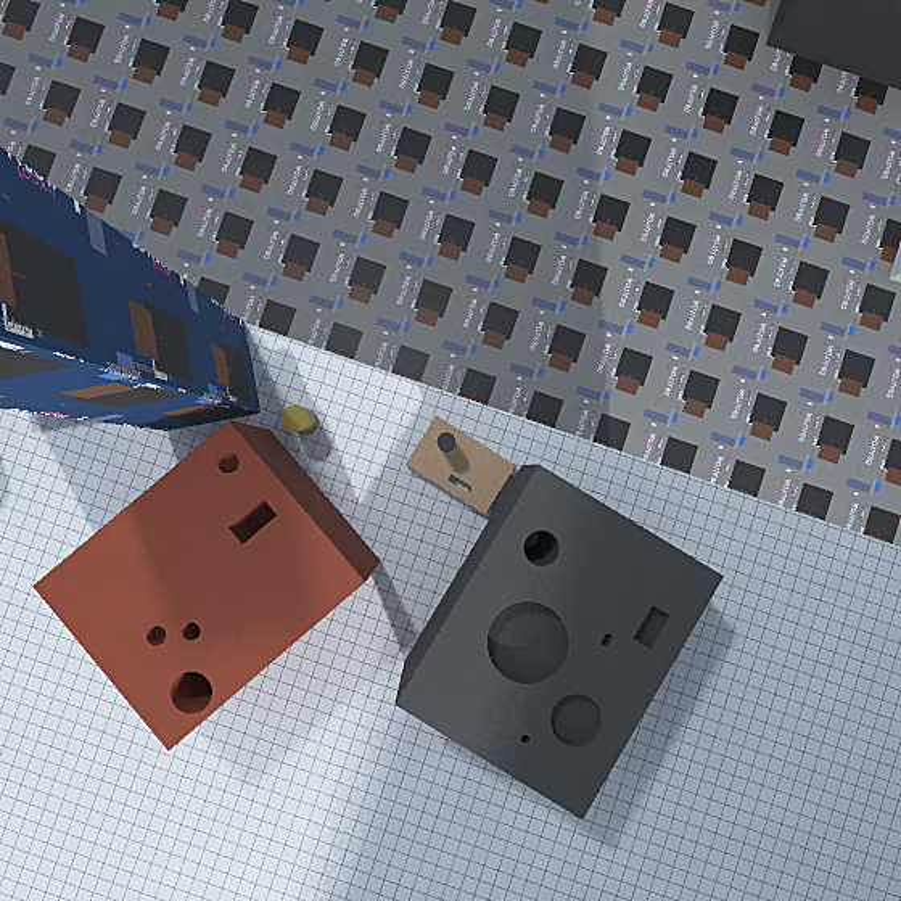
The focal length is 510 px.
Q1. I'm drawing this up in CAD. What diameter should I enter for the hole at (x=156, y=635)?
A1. 12 mm.

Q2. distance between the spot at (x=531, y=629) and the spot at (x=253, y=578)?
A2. 169 mm.

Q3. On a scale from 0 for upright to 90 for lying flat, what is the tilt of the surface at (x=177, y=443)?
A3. 90°.

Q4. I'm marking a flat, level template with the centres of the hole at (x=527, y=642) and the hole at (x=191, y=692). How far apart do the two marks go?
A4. 198 mm.

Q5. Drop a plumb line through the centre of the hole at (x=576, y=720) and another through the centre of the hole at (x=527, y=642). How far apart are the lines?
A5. 53 mm.

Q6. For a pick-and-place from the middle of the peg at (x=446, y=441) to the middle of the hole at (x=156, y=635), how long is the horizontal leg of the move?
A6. 205 mm.

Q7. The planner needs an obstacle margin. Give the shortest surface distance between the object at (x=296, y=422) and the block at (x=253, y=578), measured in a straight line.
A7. 14 mm.

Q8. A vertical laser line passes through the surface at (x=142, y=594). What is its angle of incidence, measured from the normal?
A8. 0°.

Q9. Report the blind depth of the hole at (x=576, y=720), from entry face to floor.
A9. 9 mm.

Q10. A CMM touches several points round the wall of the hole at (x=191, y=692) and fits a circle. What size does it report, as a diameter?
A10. 24 mm.

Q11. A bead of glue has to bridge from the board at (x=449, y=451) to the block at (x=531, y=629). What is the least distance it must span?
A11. 4 mm.

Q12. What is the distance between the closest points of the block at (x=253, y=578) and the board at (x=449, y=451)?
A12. 59 mm.

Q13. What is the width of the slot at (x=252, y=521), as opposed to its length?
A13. 13 mm.

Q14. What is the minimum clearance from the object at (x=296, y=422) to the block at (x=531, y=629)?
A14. 141 mm.

